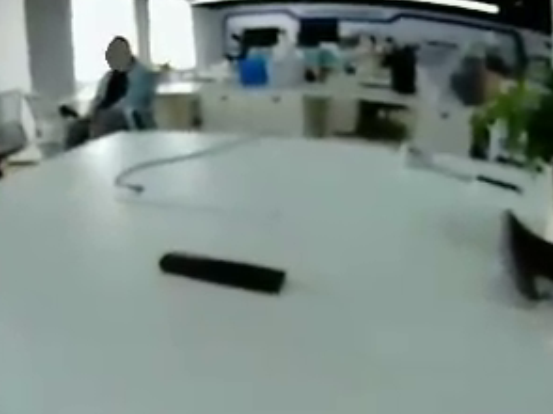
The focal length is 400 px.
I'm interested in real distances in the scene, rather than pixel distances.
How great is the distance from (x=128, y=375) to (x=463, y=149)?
8.964 feet

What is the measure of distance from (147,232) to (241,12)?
6.570 metres

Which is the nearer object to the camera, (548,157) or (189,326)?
(189,326)

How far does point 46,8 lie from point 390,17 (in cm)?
496.1

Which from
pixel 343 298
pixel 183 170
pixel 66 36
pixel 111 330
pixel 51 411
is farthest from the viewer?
pixel 66 36

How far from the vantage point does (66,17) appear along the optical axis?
3.792 m

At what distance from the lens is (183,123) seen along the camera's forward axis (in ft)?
10.557

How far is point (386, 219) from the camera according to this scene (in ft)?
1.987

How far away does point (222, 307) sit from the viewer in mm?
387

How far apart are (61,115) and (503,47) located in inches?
225.47

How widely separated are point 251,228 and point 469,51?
3.278 meters

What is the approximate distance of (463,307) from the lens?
390mm

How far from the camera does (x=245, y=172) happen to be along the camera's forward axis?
32.81 inches

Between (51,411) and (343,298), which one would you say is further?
(343,298)

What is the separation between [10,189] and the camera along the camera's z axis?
0.770 metres

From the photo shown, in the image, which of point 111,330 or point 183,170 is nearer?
point 111,330

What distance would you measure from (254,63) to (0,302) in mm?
3415

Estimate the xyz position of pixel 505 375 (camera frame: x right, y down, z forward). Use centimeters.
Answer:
(20.9, 14.1, 29.0)

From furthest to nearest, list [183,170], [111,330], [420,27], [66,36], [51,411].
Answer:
[420,27]
[66,36]
[183,170]
[111,330]
[51,411]

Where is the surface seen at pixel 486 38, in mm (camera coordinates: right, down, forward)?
(3243, -2603, 5093)

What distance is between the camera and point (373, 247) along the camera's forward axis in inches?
20.42

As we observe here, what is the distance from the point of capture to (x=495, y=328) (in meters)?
0.352

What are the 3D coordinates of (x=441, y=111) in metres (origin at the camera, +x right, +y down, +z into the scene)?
(1.152, -0.673, 2.560)
